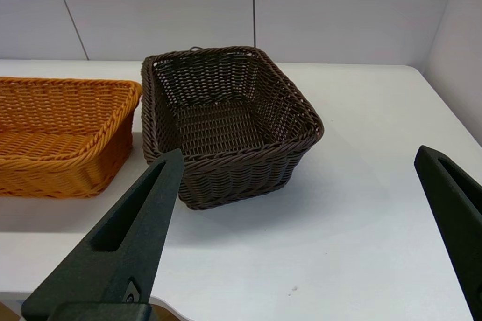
the dark basket at (226, 121) width = 0.204 m
the dark basket at (226, 121) camera range = 0.510 m
true distance the orange-tan basket at (46, 135) to the dark basket at (226, 121) = 0.290 m
